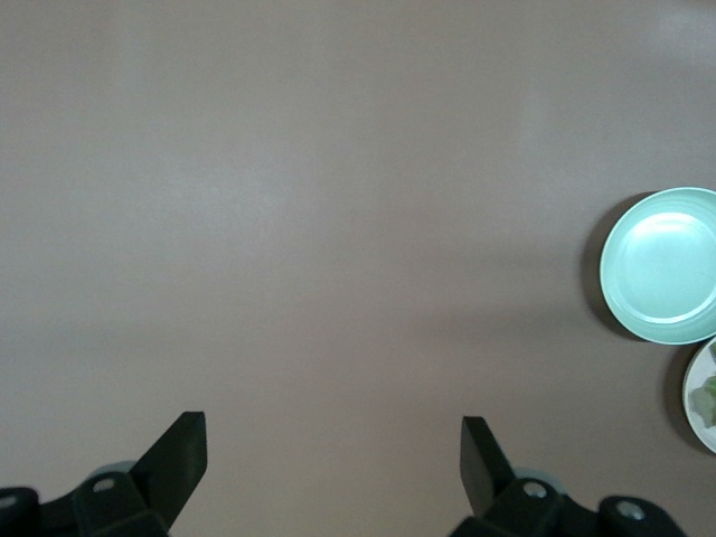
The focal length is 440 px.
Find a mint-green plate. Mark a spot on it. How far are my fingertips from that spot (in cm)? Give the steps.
Where the fingertips would meet: pixel (334, 437), depth ≈ 16.4 cm
Mint-green plate: pixel (657, 269), depth ≈ 55.7 cm
Ahead = object depth − fingertip depth = 55.7 − 16.4 = 39.3 cm
Right of the fingertips ≈ 39.4 cm
Down from the fingertips ≈ -6.8 cm
Straight-line distance = √(ahead² + right² + down²) = √(39.3² + 39.4² + (-6.8)²) = 56.1 cm
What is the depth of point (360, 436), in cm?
59.8
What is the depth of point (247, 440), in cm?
60.3
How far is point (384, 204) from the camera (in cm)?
56.3
